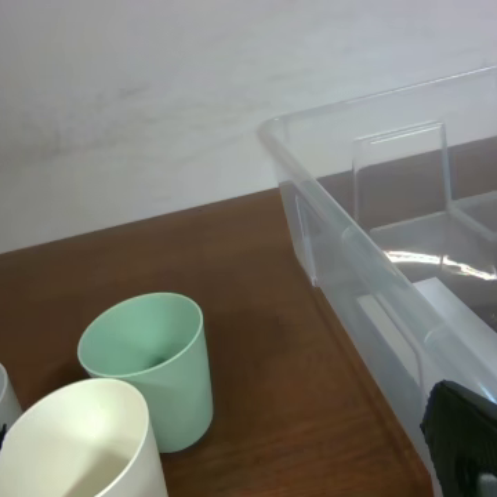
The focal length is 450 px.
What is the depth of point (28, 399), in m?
0.370
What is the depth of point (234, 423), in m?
0.306
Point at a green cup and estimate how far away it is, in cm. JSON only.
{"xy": [142, 340], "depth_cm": 32.0}
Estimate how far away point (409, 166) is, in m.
0.460
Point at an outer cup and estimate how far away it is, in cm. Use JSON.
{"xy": [79, 450], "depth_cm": 25.5}
